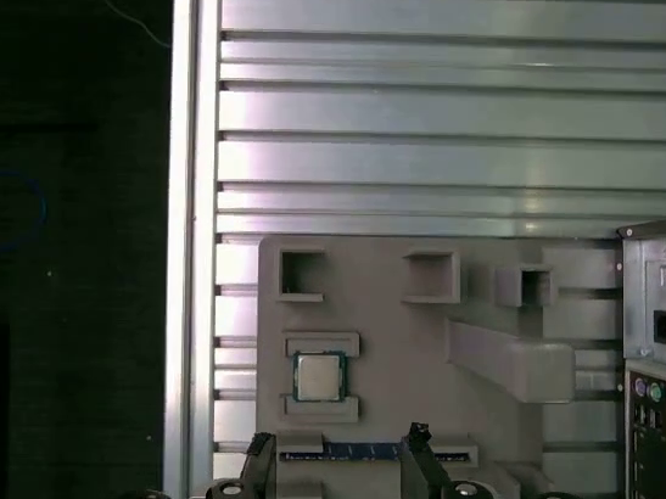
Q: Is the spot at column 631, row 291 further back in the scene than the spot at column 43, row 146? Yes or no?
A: No.
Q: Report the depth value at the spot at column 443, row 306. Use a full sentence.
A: The spot at column 443, row 306 has a depth from the camera of 371 millimetres.
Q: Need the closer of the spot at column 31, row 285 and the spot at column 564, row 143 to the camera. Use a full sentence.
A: For the spot at column 31, row 285 versus the spot at column 564, row 143, closer to the camera is the spot at column 564, row 143.
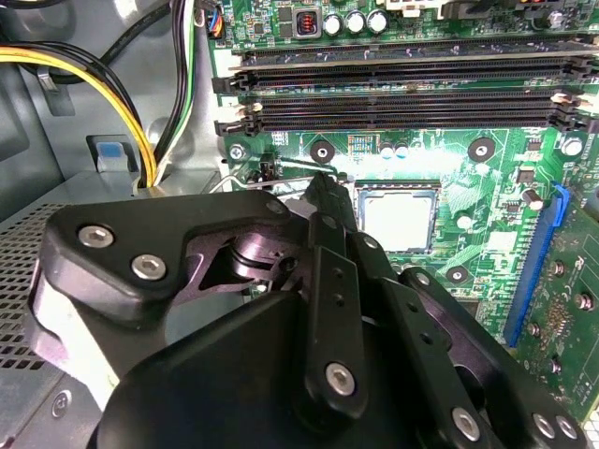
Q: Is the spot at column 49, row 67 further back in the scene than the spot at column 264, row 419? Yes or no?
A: Yes.
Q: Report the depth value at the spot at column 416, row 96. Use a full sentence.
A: The spot at column 416, row 96 has a depth from the camera of 162 millimetres.
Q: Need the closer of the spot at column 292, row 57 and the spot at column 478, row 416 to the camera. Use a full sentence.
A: For the spot at column 292, row 57 versus the spot at column 478, row 416, closer to the camera is the spot at column 478, row 416.
